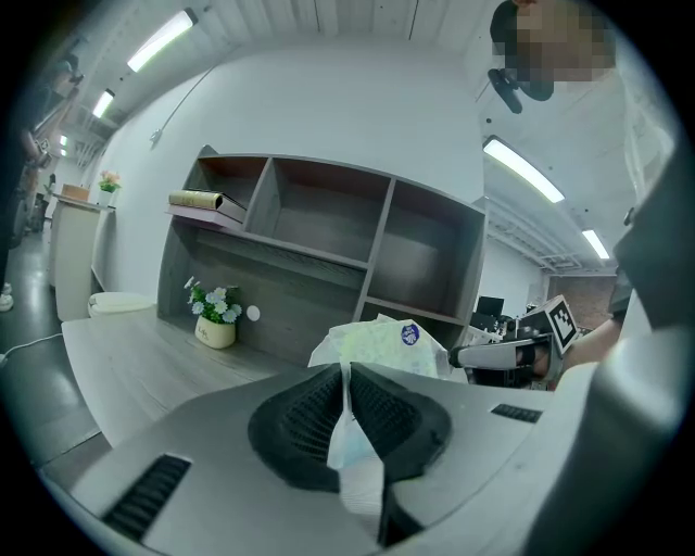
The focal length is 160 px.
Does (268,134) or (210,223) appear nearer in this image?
(210,223)

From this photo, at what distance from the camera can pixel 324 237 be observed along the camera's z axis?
18.37 inches

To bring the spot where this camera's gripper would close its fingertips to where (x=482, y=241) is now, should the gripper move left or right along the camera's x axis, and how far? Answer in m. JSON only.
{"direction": "right", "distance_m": 0.318}

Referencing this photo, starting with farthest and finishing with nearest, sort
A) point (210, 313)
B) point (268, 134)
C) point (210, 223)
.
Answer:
point (268, 134) → point (210, 313) → point (210, 223)

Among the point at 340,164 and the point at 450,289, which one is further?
the point at 450,289

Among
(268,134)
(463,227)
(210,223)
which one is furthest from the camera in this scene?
(268,134)

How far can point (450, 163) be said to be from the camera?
0.467 m

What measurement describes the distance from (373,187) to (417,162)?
0.258 metres

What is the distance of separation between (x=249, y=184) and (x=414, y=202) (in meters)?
0.529

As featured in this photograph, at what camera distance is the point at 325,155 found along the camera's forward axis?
48.7 centimetres

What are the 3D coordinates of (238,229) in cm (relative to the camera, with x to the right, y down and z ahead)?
(-26.6, -11.8, 34.5)

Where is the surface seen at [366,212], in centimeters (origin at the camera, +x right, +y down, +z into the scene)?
(5.4, -19.6, 46.4)

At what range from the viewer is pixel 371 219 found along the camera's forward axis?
0.463 meters

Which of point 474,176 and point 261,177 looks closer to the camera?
point 261,177

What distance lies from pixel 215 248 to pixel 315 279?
377 millimetres

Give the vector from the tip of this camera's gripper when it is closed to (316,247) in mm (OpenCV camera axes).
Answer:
(-100, -144, 356)

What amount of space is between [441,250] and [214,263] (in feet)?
2.434

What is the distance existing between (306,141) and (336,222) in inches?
14.16

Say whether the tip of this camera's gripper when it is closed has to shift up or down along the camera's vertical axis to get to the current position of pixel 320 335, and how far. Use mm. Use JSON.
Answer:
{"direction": "down", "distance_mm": 114}

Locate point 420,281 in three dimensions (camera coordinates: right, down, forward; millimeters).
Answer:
(213, 11, 457)

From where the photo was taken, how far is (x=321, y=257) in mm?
348

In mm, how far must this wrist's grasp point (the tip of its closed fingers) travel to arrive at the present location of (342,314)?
355

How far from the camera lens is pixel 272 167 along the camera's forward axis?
353mm

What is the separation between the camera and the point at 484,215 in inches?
12.78

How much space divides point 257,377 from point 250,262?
33.5cm

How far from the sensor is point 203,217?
0.310m

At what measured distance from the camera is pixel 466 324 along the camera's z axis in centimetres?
32.3
